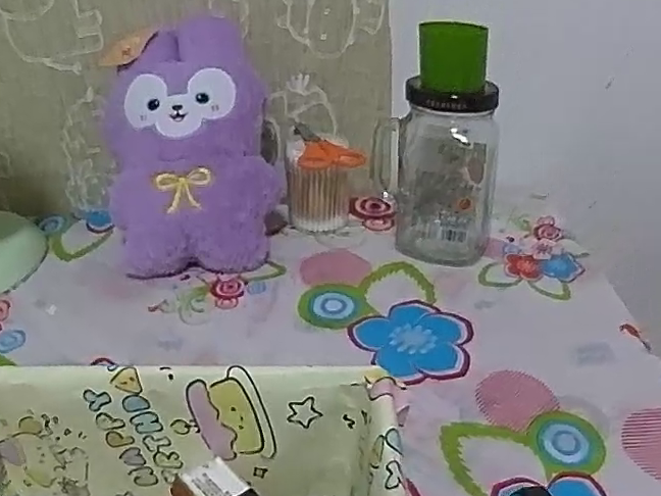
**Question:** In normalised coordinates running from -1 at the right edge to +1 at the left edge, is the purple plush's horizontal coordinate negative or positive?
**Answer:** positive

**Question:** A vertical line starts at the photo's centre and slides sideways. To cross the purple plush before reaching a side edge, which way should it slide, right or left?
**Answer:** left

